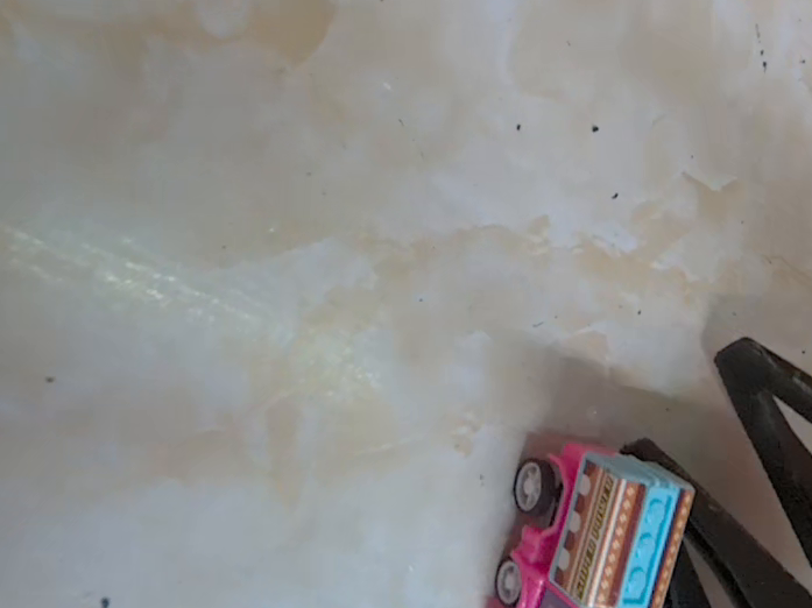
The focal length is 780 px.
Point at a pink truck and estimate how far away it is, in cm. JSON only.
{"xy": [585, 573], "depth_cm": 18.1}
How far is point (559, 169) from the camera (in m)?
0.203
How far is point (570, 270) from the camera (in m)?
0.206
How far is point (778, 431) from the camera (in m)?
0.221
